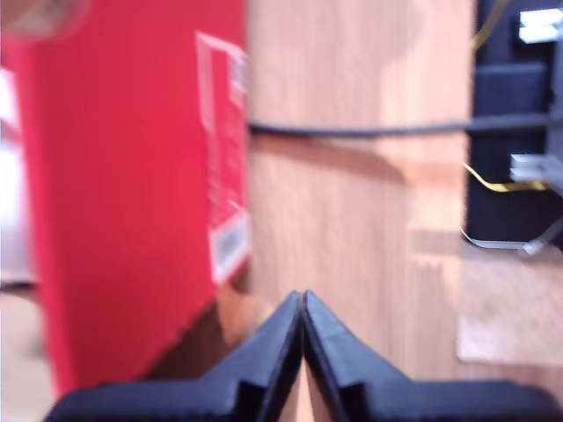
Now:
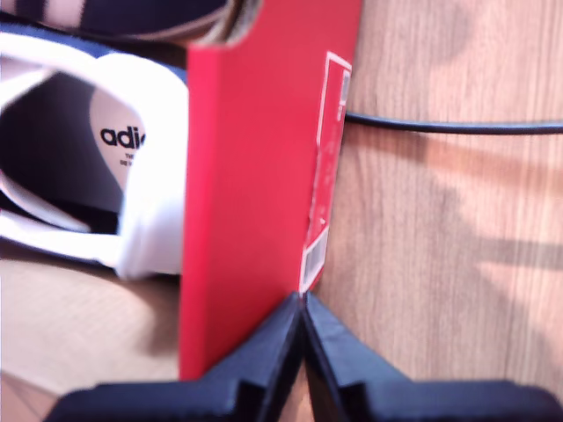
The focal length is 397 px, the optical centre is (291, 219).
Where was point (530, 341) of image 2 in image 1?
[411, 341]
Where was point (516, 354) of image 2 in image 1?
[400, 354]
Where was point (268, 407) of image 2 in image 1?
on the gripper
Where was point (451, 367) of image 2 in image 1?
hidden
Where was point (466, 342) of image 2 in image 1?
hidden
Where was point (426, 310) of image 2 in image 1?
hidden
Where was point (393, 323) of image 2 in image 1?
hidden
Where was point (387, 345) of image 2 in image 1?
hidden
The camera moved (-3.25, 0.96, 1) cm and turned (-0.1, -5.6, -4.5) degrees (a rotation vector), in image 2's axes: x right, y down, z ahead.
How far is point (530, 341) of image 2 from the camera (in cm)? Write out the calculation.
In image 1: (411, 341)
Lens distortion: small
With the camera's turn undone = (411, 341) rotated by (0.1, 5.6, 4.5) degrees = (444, 355)
Parallax in x = 444 - 530 = -86 px
Pixels from centre = 444 - 291 = 153 px
Depth = (focal length · move right - pixels from centre · move ahead) / parallax = (397 · (-3.25) - 153 · 1) / (-86) = (-1290.25 - 153) / (-86) = -1443.25 / (-86) = 16.8 cm
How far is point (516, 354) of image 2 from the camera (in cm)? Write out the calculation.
In image 1: (400, 354)
Lens distortion: small
With the camera's turn undone = (400, 354) rotated by (0.1, 5.6, 4.5) degrees = (431, 367)
Parallax in x = 431 - 516 = -85 px
Pixels from centre = 431 - 291 = 140 px
Depth = (focal length · move right - pixels from centre · move ahead) / parallax = (397 · (-3.25) - 140 · 1) / (-85) = (-1290.25 - 140) / (-85) = -1430.25 / (-85) = 16.8 cm
